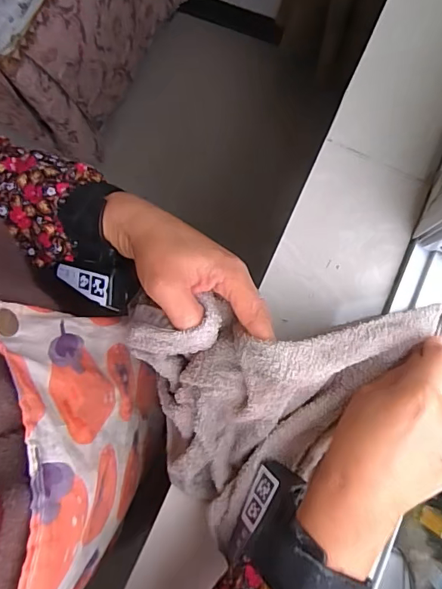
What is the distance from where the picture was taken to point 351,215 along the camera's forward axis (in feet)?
1.250

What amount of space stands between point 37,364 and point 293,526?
183mm

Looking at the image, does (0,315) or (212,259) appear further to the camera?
(212,259)

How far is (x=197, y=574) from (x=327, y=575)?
14.3 centimetres

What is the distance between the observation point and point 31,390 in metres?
0.251

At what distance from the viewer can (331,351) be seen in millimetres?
301

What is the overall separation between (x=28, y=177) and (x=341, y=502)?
317 mm

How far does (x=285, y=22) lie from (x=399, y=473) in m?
1.415

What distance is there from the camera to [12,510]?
218 millimetres

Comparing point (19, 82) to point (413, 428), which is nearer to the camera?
point (413, 428)

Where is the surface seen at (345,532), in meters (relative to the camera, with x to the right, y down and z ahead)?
(0.075, 0.138, 0.274)

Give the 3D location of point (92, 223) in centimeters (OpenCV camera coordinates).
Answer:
(-9.4, -5.5, 33.2)

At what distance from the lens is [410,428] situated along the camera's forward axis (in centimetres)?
28.4

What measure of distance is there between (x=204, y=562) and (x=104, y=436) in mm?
140

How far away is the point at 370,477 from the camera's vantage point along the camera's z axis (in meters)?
0.282

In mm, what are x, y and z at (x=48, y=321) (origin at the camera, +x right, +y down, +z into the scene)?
(-105, 15, 285)

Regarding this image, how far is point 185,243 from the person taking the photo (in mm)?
303

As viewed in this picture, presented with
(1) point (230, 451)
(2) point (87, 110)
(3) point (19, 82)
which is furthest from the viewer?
(2) point (87, 110)

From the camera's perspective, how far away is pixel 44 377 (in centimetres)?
26.4

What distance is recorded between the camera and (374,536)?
0.916 ft

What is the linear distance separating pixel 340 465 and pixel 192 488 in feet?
0.404

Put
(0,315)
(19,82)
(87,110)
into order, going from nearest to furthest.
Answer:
(0,315), (19,82), (87,110)

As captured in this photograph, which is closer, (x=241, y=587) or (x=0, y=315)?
(x=0, y=315)
